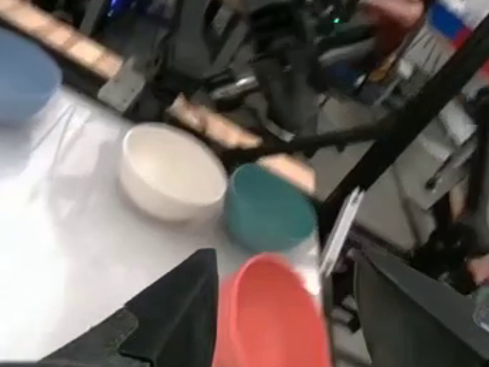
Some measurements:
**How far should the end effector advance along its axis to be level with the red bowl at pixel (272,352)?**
300 mm.

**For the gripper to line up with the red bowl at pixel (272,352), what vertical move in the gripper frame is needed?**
Down 270 mm.

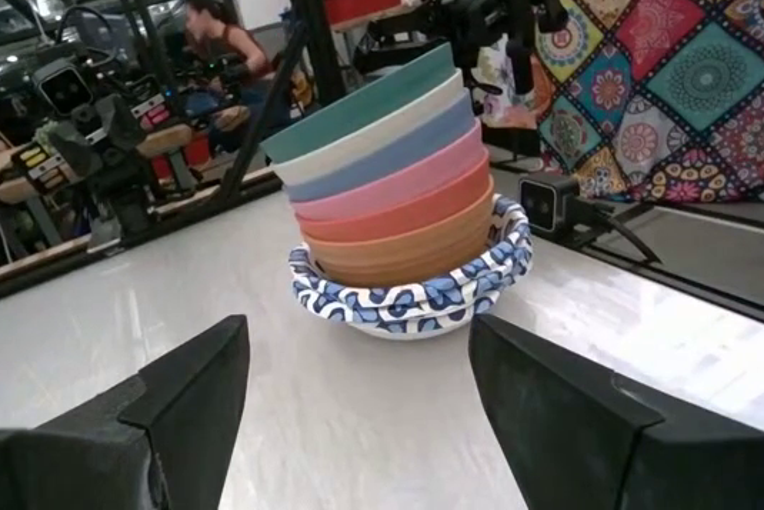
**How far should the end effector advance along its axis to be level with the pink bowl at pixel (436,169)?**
211 mm.

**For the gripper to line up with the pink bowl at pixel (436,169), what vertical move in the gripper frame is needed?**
Up 5 mm.

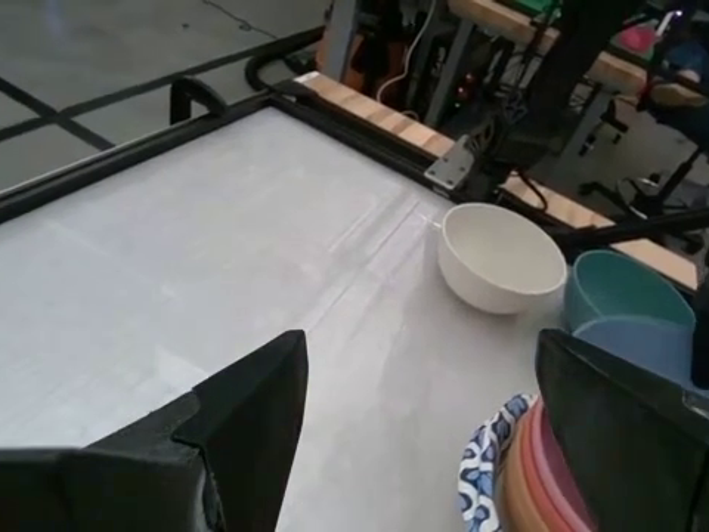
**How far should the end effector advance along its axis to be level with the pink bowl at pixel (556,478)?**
137 mm.

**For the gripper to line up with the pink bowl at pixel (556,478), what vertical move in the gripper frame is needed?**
Down 166 mm.

